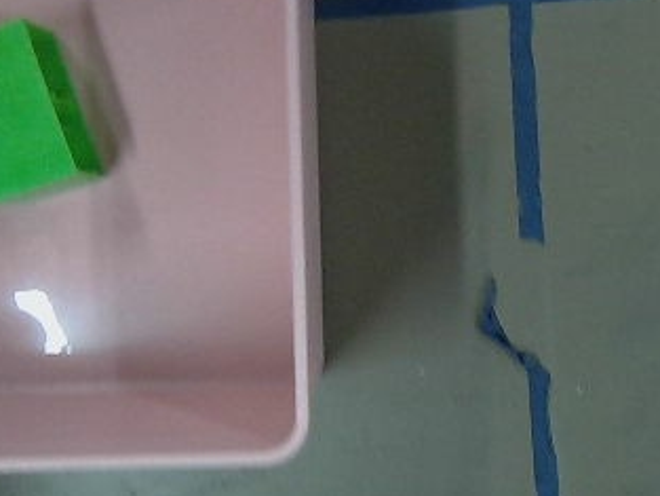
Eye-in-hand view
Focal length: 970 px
* **the spot at pixel (138,169) camera distance:** 42.7 cm
* **measured depth of the spot at pixel (256,281):** 42.2 cm
* **the spot at pixel (555,43) distance to camera:** 40.3 cm
* **camera-to-spot at pixel (28,488) distance:** 44.1 cm
* **the spot at pixel (547,467) depth value:** 40.8 cm
* **depth reading for the spot at pixel (190,55):** 42.2 cm
* **the spot at pixel (637,91) depth value:** 39.9 cm
